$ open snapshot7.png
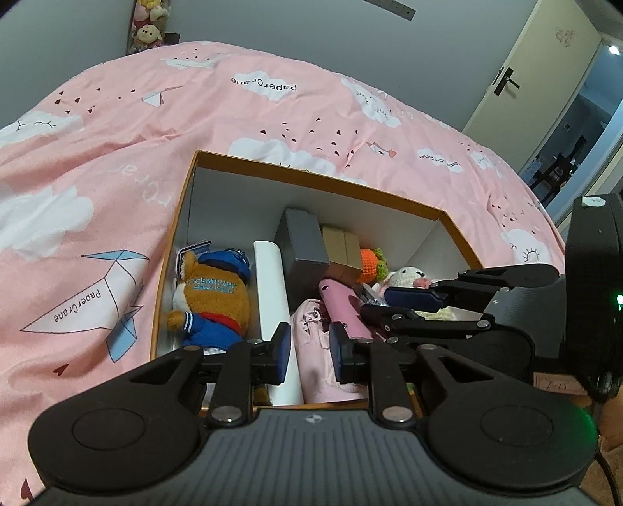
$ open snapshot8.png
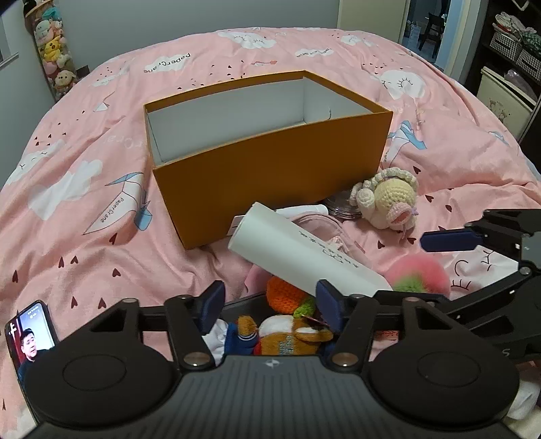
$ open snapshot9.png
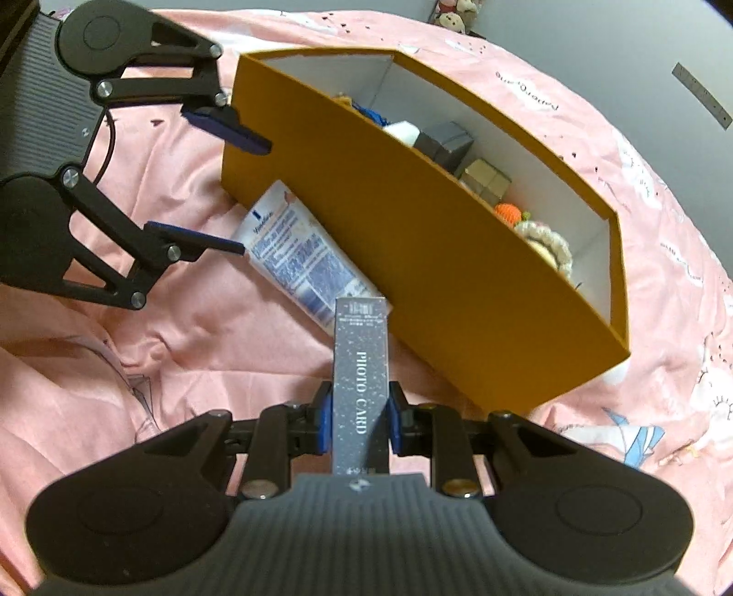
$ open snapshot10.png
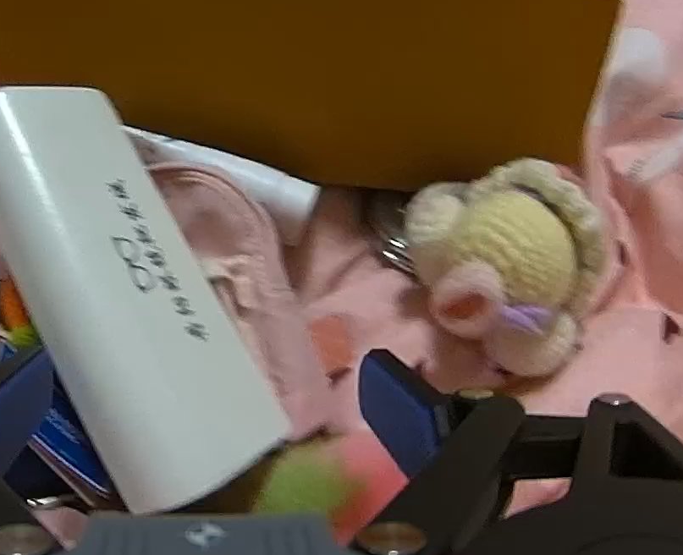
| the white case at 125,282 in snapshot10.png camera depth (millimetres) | 198 |
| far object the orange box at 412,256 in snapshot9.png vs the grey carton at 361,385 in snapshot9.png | orange box |
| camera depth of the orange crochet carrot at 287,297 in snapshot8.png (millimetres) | 210 |
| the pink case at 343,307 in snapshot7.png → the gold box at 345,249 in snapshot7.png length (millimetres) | 84 |
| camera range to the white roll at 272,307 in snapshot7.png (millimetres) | 215 |
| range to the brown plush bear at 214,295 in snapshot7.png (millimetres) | 203 |
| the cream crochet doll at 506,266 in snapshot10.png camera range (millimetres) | 225 |
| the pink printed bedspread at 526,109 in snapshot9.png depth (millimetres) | 577 |
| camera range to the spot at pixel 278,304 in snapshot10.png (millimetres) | 241 |
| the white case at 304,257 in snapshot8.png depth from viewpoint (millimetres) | 191 |
